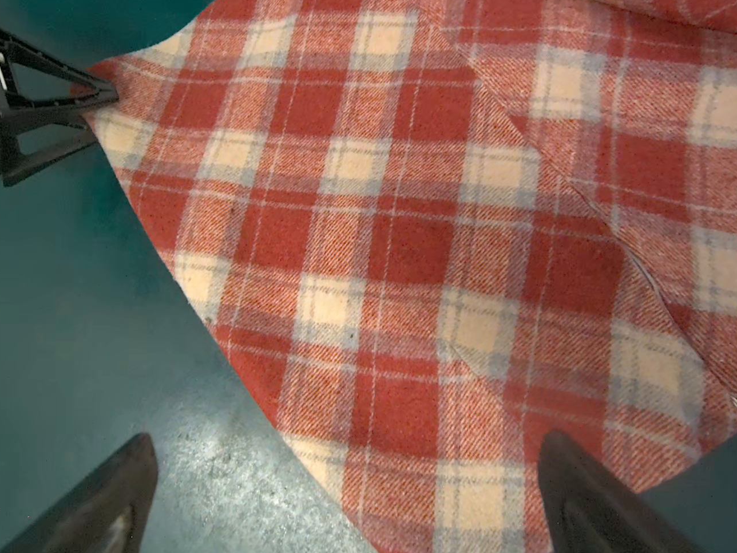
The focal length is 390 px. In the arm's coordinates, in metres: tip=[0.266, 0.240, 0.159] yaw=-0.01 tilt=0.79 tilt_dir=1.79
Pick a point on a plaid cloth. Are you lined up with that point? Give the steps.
Plaid cloth: at (496, 158)
Going straight down, the gripper lands at: (391, 399)
Gap right in the picture ≈ 0.073 m
Gap up in the picture ≈ 0.136 m
Picture right, in the arm's axes = (cos(yaw), sin(yaw)) = (cos(-0.01), sin(-0.01)) = (1.000, -0.010)
Picture up, in the arm's axes = (-sin(yaw), cos(yaw)) = (0.010, 1.000)
Move = gap right × picture right + gap up × picture up = 0.073 × (1.000, -0.010) + 0.136 × (0.010, 1.000) = (0.074, 0.135) m
Goal = tip + move = (0.266, 0.240) + (0.074, 0.135) = (0.340, 0.375) m
Length of the move = √(0.074² + 0.135²) = 0.154 m
Lined up (within 0.02 m)? 0.154 ≥ 0.02, so no
